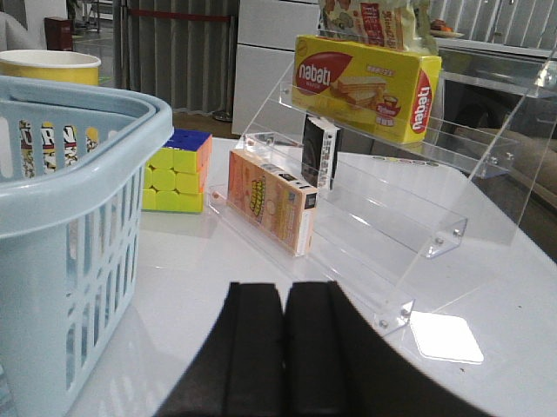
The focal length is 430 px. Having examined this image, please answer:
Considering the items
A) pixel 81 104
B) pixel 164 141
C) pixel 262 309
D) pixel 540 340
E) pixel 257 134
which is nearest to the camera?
pixel 262 309

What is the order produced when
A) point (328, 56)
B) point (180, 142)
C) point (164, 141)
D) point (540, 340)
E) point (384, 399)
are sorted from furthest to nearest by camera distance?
point (180, 142), point (328, 56), point (540, 340), point (164, 141), point (384, 399)

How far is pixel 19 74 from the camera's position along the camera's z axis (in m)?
0.500

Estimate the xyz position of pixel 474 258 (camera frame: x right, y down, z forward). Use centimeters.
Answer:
(25.4, 7.7, 55.0)

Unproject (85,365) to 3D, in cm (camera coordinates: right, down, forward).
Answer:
(-12.9, 11.3, 29.3)

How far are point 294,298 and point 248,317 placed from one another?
0.55 inches

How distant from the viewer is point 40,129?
0.368 metres

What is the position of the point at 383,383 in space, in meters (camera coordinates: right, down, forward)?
(0.018, 0.031, 0.072)

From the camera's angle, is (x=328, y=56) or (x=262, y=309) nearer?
(x=262, y=309)

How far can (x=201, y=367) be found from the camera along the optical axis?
0.079m

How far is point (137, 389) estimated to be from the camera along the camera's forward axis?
12.41 inches

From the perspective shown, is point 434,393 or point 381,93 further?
point 381,93

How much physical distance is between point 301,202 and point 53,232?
29.3 centimetres

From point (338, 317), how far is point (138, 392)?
0.272 meters

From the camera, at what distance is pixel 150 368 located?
1.093 feet

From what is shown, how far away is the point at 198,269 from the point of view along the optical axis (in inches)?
18.23

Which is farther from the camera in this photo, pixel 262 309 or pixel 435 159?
pixel 435 159

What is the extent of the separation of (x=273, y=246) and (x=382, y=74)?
232 mm

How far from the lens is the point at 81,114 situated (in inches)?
14.24

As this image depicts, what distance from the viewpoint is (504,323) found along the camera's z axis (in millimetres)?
434

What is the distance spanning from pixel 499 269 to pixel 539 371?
0.174m

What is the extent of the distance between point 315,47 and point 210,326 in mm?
355

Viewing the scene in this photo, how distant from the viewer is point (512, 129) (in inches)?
15.49
